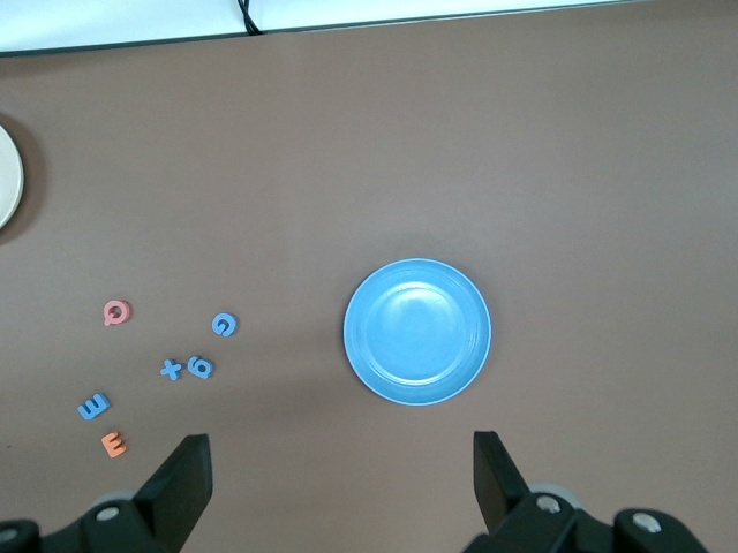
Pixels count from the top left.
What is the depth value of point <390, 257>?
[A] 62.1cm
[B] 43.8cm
[A]

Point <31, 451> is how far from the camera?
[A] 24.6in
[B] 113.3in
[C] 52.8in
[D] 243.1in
[A]

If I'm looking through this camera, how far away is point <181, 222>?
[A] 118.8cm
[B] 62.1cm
[B]

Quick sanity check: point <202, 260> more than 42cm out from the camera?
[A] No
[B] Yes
[B]

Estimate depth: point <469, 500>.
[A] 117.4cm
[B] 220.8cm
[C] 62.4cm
[C]

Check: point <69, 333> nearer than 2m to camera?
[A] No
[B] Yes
[B]

